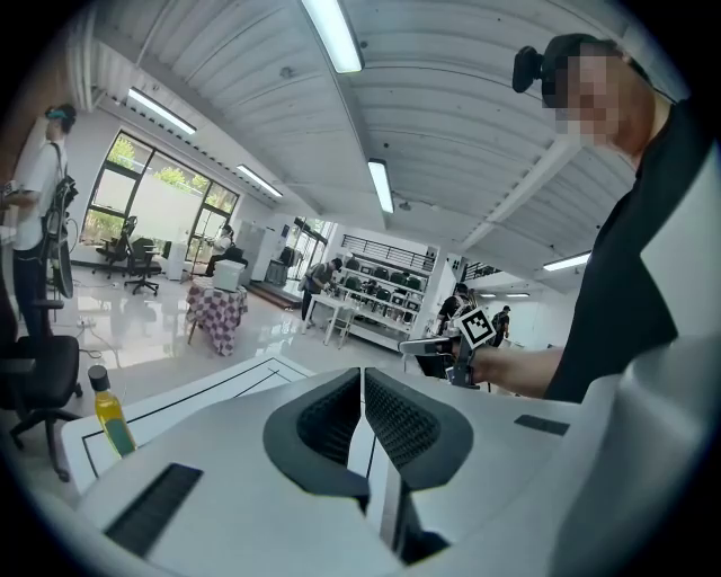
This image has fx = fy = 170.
The depth of the spot at (327, 151) is 2.19 m.
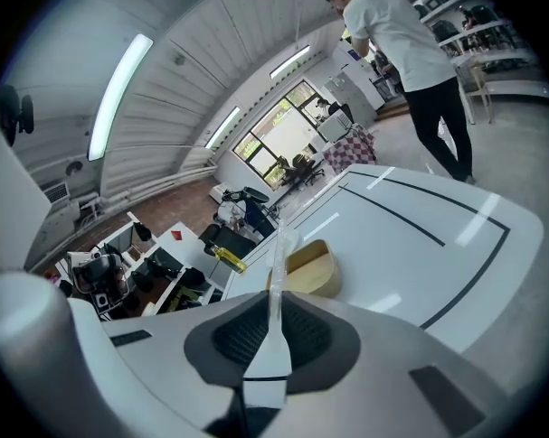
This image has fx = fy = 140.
The depth of the spot at (370, 128) is 3.29 m.
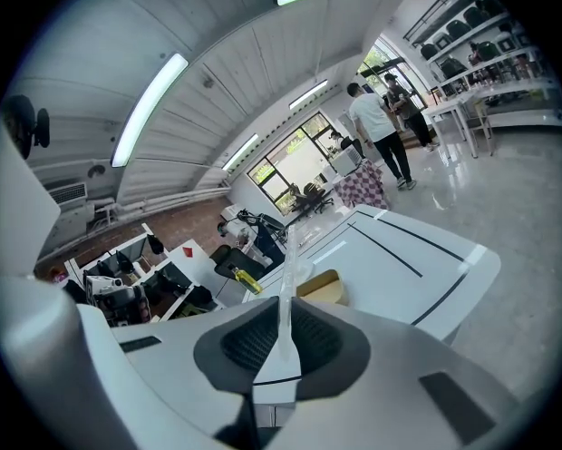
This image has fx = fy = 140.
The depth of the spot at (353, 149) is 1.70 m.
